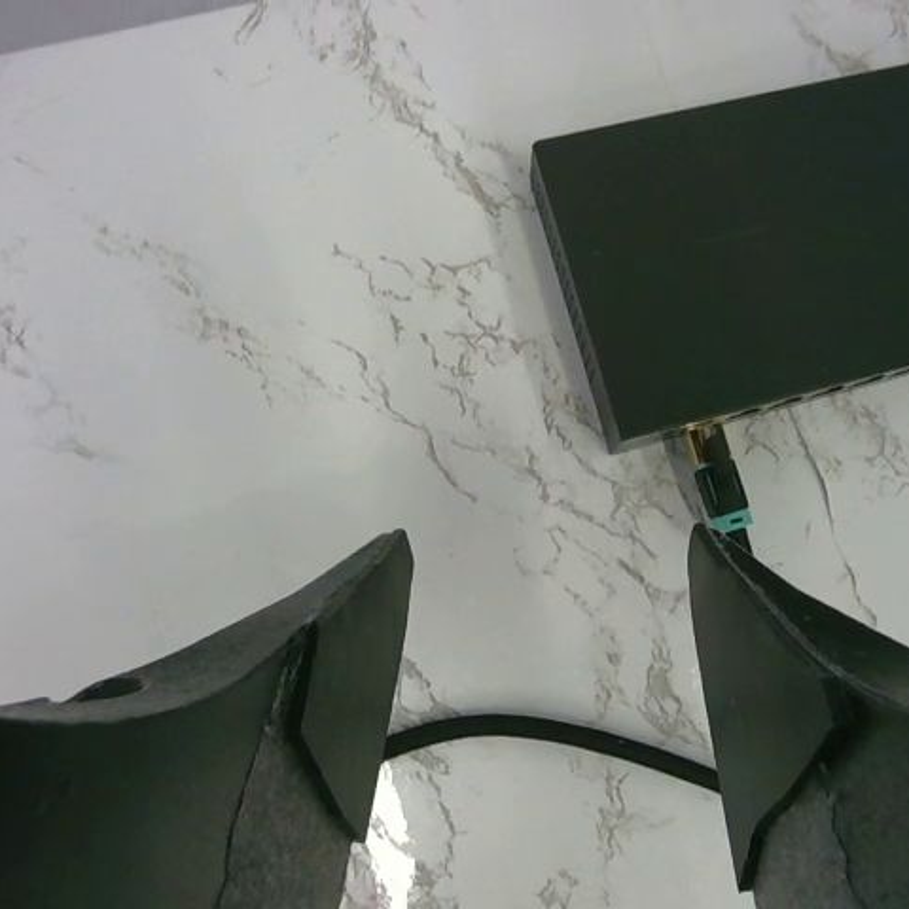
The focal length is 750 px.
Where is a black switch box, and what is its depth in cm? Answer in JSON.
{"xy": [798, 245], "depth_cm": 23.3}
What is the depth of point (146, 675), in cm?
8.0
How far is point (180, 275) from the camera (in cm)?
24.3
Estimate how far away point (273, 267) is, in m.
0.246
